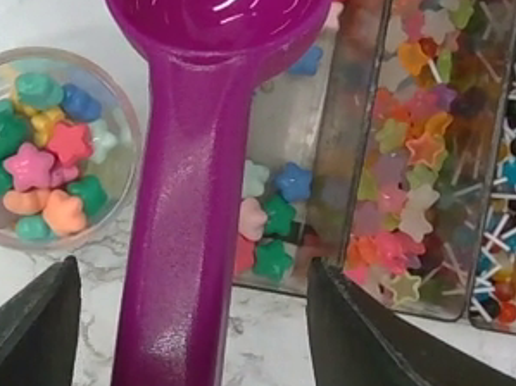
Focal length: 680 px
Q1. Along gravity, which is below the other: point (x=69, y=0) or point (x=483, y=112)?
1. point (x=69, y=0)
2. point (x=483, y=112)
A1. 1. point (x=69, y=0)

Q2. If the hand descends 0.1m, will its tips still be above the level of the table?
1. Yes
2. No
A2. 1. Yes

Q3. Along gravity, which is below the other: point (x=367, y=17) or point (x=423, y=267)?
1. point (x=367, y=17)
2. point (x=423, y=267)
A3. 2. point (x=423, y=267)

